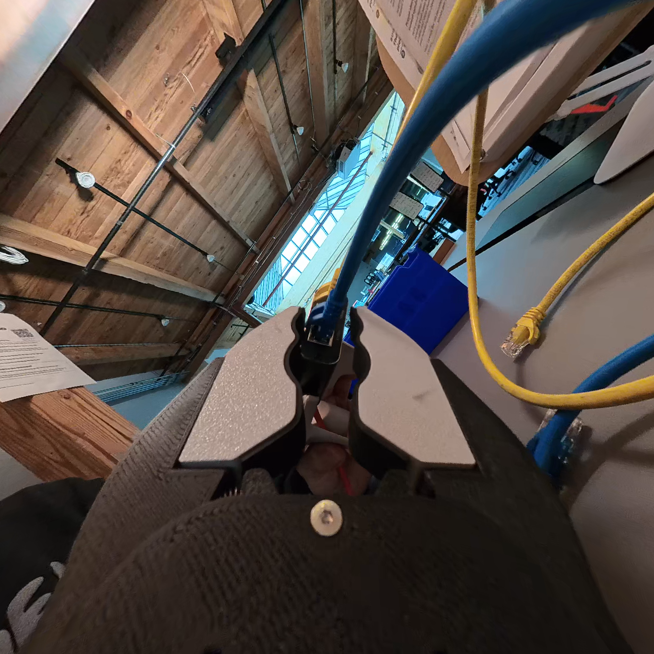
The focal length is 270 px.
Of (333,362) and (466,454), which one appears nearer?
(466,454)

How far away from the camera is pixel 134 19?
2.044 meters

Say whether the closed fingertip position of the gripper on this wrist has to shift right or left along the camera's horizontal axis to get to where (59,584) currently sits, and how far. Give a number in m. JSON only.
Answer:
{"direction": "left", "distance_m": 0.045}

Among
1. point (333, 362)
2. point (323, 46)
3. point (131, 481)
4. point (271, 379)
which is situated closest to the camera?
point (131, 481)

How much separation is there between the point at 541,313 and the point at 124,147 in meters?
3.491

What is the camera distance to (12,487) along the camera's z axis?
2638 mm

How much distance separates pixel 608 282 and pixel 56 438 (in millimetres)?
1167

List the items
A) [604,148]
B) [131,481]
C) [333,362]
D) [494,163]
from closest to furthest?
[131,481]
[333,362]
[494,163]
[604,148]

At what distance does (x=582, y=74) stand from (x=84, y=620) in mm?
319

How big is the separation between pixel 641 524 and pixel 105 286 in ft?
13.913

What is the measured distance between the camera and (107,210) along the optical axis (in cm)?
275.8

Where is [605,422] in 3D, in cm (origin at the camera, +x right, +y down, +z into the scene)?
(12.0, 4.1, 11.8)

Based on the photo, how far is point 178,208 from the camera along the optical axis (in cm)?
351.4

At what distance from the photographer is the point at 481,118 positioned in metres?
0.168

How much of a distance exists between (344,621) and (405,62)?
1.414ft

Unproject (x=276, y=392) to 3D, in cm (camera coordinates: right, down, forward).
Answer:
(-1.5, 1.9, 8.0)

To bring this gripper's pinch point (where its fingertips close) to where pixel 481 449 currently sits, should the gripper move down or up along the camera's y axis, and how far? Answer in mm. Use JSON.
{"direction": "down", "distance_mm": 37}

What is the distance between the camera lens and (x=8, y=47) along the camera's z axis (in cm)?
106.5

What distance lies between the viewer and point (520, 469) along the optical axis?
62 millimetres

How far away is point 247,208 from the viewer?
4.800 m

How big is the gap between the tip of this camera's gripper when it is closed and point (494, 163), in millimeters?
247

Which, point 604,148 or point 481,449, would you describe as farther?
point 604,148

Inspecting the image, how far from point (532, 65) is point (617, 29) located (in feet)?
0.142

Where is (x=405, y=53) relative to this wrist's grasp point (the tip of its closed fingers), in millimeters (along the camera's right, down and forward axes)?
(84, -286, 151)

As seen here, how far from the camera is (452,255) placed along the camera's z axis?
695 millimetres

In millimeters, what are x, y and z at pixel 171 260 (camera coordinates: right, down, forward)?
(-2262, -962, 3983)
